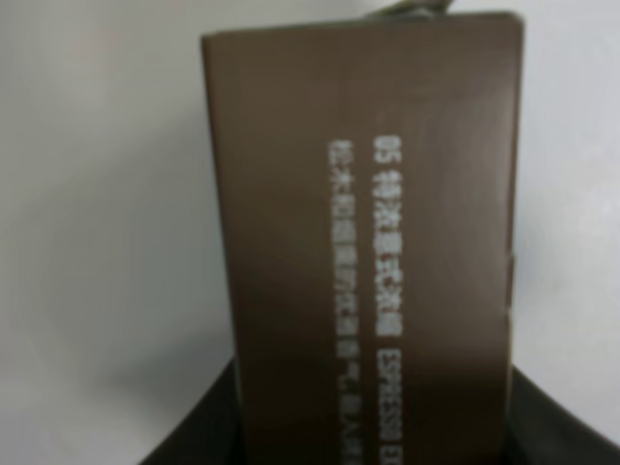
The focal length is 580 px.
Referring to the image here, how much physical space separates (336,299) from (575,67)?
0.087 metres

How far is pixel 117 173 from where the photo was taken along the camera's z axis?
14.0 centimetres

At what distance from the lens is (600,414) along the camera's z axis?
0.145m

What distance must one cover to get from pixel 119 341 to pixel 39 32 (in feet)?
0.249

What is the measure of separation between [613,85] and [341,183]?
0.286ft

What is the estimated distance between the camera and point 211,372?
15.0cm

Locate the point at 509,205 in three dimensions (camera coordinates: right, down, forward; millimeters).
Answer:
(25, -4, 72)

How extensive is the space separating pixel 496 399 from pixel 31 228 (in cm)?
11.6

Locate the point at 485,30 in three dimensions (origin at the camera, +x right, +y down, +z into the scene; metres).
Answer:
(0.020, -0.023, 0.066)

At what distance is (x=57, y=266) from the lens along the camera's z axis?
14.7 cm

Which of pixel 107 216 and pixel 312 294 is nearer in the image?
pixel 312 294

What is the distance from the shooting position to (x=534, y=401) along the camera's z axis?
86 mm

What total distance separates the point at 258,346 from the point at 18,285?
3.78 inches

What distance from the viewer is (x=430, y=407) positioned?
0.079m

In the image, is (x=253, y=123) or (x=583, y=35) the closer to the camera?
(x=253, y=123)

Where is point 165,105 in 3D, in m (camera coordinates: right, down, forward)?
(-0.033, -0.030, 0.135)

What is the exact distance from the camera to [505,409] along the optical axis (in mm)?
80

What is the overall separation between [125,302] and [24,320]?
0.089ft

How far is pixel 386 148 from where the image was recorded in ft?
0.231

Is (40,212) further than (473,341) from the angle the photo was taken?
Yes

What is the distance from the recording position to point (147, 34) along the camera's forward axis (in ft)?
0.433
